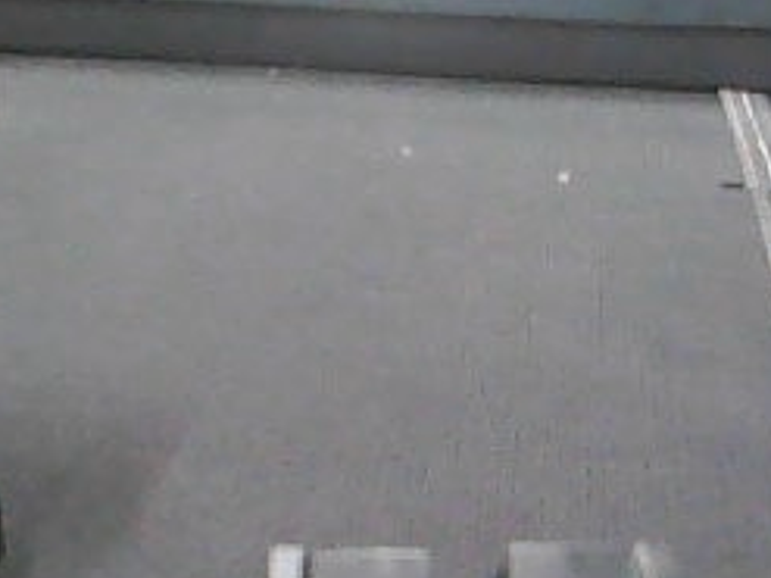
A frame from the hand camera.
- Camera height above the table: 24 centimeters.
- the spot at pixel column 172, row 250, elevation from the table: 0 centimeters.
